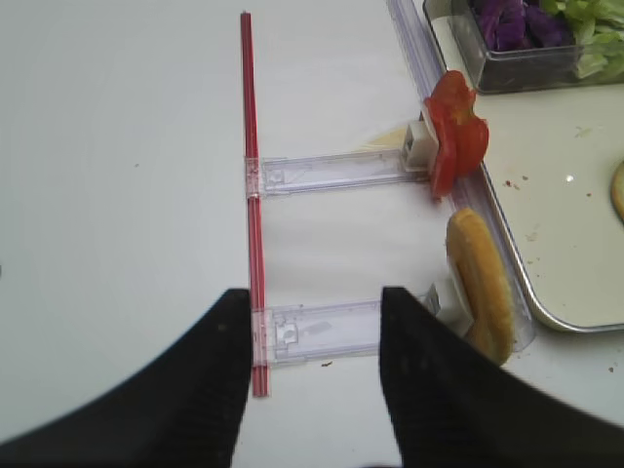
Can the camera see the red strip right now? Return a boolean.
true
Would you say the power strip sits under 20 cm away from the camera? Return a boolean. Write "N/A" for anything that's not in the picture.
N/A
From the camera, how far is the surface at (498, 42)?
45.4 cm
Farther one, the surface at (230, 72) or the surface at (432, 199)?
the surface at (230, 72)
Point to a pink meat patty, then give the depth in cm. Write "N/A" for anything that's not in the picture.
N/A
